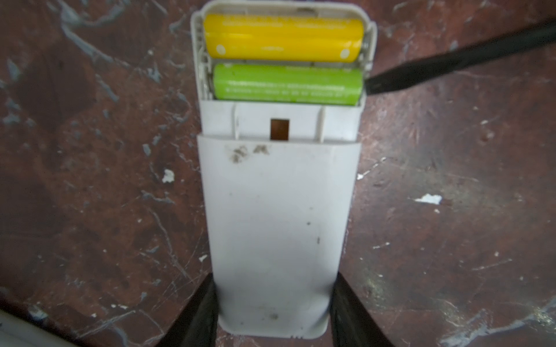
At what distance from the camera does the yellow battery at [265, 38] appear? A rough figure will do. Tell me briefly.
Its depth is about 54mm.
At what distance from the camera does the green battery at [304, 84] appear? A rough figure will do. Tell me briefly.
Its depth is about 57mm.
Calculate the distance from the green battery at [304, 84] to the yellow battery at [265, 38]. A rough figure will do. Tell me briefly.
16mm or so.
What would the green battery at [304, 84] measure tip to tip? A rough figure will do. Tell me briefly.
About 44mm, I think.
